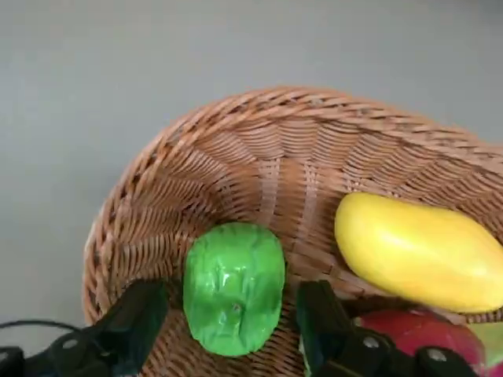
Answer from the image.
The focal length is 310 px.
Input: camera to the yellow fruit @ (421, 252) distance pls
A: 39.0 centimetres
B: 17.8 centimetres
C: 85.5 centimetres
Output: B
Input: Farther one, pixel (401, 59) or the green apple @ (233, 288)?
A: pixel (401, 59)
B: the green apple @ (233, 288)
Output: A
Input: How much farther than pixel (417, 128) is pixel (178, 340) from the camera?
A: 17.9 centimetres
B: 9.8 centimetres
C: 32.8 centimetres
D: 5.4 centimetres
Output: D
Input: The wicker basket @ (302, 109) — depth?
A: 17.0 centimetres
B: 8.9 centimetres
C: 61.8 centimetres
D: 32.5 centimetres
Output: A
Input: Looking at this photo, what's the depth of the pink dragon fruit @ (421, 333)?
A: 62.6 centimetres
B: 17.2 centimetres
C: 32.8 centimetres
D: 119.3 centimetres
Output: B
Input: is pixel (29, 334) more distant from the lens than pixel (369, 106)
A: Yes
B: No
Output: A
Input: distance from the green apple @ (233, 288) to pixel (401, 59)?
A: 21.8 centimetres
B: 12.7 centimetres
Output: A
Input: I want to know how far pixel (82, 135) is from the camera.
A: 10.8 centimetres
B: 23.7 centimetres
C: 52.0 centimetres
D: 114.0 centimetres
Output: B
